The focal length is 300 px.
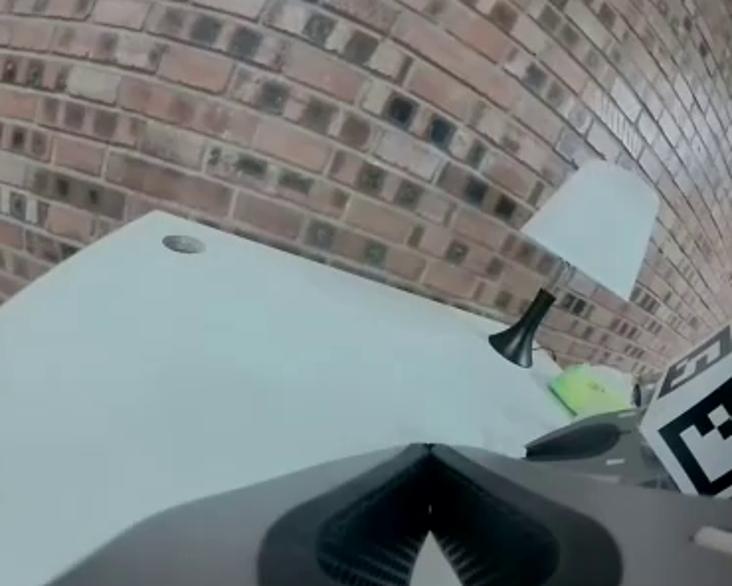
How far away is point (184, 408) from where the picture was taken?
19.4 cm

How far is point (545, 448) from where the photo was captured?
0.199m

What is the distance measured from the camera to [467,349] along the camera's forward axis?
451mm

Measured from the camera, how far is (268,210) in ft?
1.585

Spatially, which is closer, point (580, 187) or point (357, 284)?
point (580, 187)

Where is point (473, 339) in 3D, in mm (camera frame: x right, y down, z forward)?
(187, 82, 495)

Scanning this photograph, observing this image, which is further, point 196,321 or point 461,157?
point 461,157

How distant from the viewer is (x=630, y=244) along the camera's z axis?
0.328 meters

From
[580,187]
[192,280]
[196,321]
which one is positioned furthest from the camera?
[580,187]

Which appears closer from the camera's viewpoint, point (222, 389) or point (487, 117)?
point (222, 389)

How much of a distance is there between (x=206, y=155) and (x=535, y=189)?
0.588 meters

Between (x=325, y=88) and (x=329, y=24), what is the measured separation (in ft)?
0.323

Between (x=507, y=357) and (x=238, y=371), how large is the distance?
42.0 centimetres

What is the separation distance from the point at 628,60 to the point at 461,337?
2.300 feet

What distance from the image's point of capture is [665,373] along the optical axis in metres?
0.134

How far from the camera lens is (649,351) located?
2.797 feet

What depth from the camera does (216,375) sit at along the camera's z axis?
0.765 ft

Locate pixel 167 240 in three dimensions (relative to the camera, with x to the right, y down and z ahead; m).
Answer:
(-0.271, -0.070, 0.379)

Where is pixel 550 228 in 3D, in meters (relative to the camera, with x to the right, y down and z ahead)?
(0.266, -0.096, 0.377)

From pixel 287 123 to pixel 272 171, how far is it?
77 mm

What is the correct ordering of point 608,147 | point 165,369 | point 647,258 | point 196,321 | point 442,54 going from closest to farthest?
point 165,369
point 196,321
point 442,54
point 608,147
point 647,258

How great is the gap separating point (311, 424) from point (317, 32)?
0.506m

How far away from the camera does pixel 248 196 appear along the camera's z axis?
1.538ft
